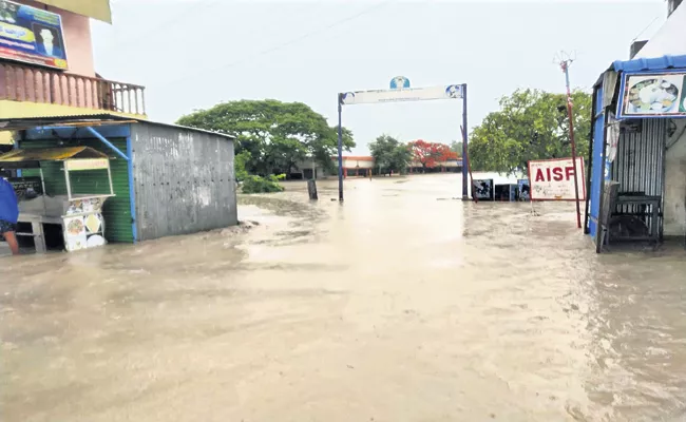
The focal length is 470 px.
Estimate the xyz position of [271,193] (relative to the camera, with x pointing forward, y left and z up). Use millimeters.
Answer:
(31375, 4707, 1151)

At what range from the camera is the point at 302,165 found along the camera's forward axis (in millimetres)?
54562

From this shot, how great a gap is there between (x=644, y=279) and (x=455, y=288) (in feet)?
8.63

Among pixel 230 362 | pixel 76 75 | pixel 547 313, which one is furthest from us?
pixel 76 75

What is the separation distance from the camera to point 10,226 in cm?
1002

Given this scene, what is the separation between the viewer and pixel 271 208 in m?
19.8

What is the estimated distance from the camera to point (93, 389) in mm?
3541

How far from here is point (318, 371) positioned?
3.78 meters

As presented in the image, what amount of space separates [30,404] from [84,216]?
7190 mm

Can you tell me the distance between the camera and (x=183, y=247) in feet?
32.4

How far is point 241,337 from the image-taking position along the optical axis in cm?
458

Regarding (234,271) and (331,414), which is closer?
(331,414)

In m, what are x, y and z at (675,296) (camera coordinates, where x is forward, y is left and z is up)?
(5.58, -3.91, -1.01)

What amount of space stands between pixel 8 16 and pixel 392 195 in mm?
18966

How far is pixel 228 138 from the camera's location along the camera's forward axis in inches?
543

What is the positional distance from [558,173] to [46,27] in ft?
50.0

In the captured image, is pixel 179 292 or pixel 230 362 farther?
pixel 179 292

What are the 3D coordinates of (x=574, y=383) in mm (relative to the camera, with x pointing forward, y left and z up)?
(3502, -1709, -1273)

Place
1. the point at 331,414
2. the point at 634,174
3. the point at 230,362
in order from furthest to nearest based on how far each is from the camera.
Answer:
the point at 634,174 → the point at 230,362 → the point at 331,414

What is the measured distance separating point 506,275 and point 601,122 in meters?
4.93

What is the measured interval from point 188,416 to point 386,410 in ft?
4.32

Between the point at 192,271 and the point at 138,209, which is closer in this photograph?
the point at 192,271

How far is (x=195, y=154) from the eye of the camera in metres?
12.3
